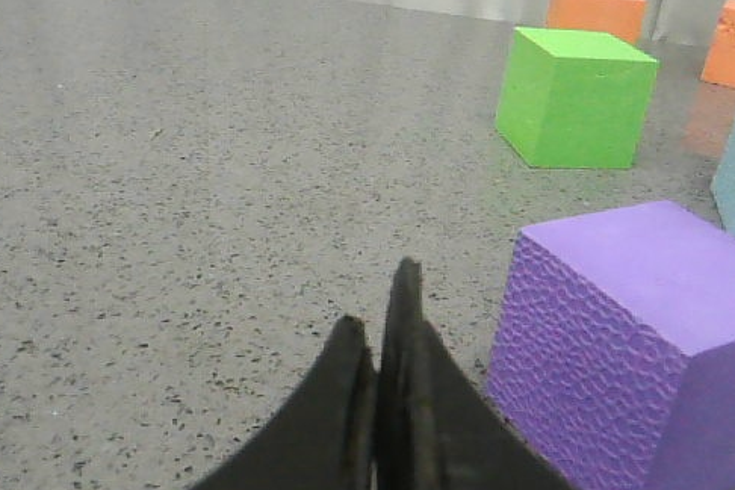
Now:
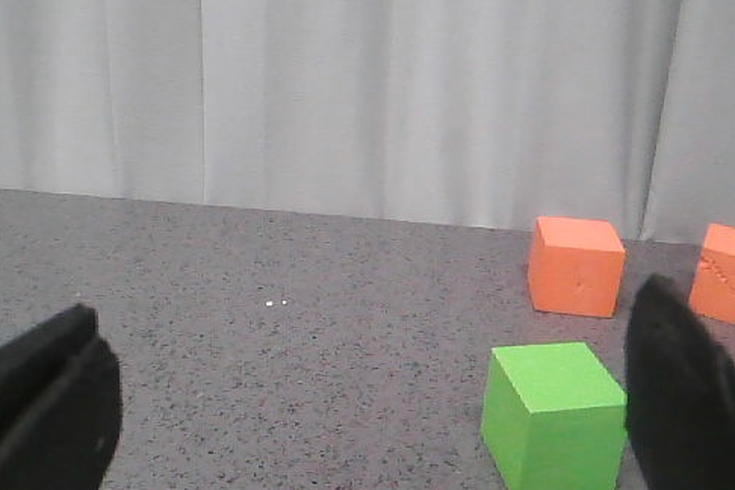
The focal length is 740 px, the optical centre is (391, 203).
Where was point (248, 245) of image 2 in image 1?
[252, 7]
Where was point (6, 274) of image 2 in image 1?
out of view
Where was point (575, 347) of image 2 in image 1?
[599, 33]
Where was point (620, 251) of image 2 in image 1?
[641, 1]
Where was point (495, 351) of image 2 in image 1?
[517, 28]
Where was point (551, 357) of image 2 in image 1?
[575, 35]
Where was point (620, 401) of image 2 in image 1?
[647, 59]
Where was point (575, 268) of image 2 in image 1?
[592, 19]
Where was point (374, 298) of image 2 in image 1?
[383, 48]
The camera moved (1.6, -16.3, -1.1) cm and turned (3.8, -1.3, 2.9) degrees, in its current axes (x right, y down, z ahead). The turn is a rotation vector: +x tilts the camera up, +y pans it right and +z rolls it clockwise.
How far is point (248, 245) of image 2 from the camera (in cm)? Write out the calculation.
Match in image 1: (252, 7)
Lens distortion: small
With the camera's turn undone = (252, 7) rotated by (-3.8, 1.3, -2.9) degrees = (263, 66)
Shift in y = 66 - 245 = -179 px
Pixels from centre = 66 - 203 = -137 px
Depth = (focal length * move down - pixels from centre * move ahead) / shift = (740 * (-16.3) - (-137) * (-1.1)) / (-179) = (-12062 - 150.7) / (-179) = -12212.7 / (-179) = 68.2 cm
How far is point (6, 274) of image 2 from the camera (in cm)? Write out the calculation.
Match in image 1: out of view, so can't triangulate
Depth by eye ~ 60.9 cm
